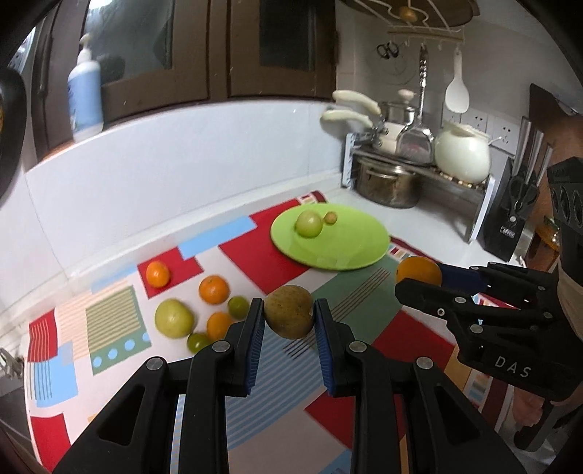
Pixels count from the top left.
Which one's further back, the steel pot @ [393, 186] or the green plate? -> The steel pot is the farther one.
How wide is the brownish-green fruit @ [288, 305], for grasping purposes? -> About 2.4 centimetres across.
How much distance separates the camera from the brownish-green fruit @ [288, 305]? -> I'd say 10.5 centimetres.
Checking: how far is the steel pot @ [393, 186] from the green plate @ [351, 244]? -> Estimated: 23.4 centimetres.
